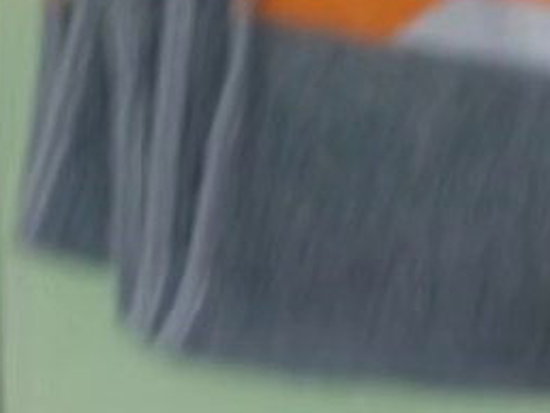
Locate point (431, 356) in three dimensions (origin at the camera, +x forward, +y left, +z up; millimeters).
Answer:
(315, -38, -36)

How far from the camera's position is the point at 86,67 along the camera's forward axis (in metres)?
0.316

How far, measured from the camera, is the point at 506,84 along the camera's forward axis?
319 mm

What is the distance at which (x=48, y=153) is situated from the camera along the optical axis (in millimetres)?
320

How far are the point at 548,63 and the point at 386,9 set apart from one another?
4.3 cm

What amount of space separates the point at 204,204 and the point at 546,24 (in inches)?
3.76

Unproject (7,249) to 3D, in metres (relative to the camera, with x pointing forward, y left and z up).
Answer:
(0.344, 0.070, -0.011)

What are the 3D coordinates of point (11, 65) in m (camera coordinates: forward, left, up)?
(0.337, 0.068, 0.037)

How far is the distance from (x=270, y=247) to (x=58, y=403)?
0.084 m

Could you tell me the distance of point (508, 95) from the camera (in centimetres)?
31.9

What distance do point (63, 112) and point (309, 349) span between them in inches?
3.27

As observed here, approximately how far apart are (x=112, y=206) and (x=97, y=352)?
0.050 metres

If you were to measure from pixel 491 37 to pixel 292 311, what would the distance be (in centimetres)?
8.3

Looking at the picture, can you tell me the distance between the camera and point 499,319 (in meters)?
0.317

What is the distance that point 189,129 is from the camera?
30.7 centimetres

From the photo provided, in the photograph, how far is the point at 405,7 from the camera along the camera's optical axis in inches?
12.36

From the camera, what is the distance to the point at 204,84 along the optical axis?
1.010ft

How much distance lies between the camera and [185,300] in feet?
0.988
